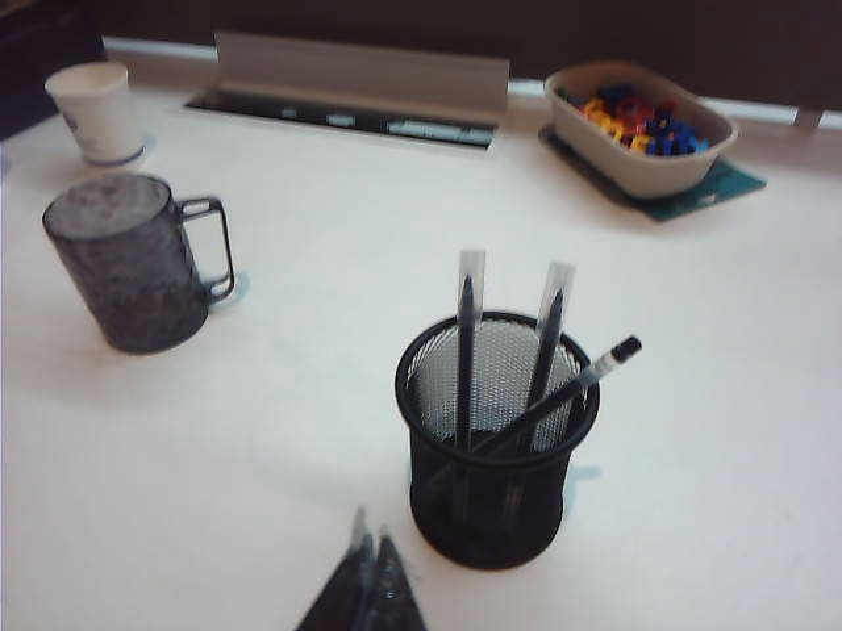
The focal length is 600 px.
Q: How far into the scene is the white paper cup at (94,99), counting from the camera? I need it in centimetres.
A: roughly 53.9 centimeters
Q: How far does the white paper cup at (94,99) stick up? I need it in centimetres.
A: roughly 8.7 centimeters
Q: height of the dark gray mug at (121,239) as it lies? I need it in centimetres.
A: roughly 9.8 centimeters
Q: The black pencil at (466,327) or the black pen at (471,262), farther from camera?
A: the black pen
